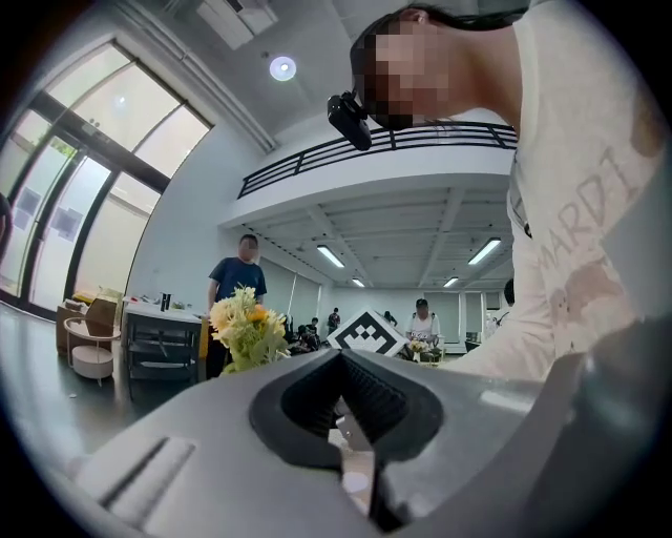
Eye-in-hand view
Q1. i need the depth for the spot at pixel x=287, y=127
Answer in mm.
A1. The spot at pixel x=287, y=127 sits about 2335 mm away.

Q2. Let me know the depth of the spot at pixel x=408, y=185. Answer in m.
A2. Around 1.362 m.

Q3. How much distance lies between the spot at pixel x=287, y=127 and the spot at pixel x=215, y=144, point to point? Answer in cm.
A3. My estimate is 135.0 cm.

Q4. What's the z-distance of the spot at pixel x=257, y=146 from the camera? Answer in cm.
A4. I'd estimate 263.4 cm.

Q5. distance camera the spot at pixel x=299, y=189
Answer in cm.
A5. I'd say 173.8 cm.

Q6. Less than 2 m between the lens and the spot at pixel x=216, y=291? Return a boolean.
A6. true

